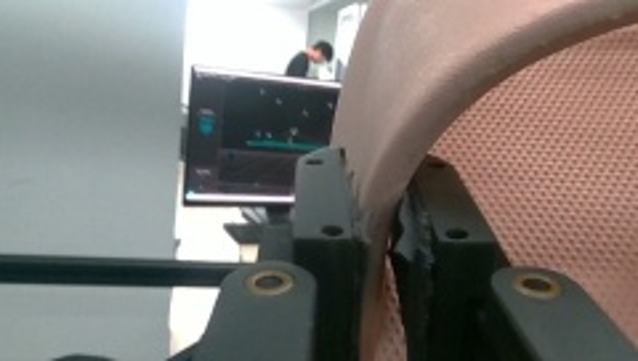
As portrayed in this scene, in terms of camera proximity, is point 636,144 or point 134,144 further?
point 134,144

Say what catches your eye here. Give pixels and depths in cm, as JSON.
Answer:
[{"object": "lit monitor", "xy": [253, 139], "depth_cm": 153.9}]

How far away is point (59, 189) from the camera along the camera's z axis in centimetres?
141.4

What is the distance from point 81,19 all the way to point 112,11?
7.5cm

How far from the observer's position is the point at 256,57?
5032mm

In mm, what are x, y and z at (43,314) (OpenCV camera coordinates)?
(-701, 344, 1458)

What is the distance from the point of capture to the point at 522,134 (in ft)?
0.621

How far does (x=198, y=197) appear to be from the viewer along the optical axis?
4.950 feet

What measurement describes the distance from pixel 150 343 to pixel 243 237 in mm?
424

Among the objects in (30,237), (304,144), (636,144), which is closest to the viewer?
(636,144)

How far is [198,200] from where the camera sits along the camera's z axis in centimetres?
151.0

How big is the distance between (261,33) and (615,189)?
16.510ft

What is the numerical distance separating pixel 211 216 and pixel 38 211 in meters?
0.420

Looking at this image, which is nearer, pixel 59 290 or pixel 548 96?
pixel 548 96

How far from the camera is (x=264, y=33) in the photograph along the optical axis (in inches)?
197.71

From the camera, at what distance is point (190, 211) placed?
5.034 feet

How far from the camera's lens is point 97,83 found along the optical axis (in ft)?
4.606

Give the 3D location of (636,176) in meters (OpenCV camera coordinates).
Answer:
(0.102, -0.001, 0.182)
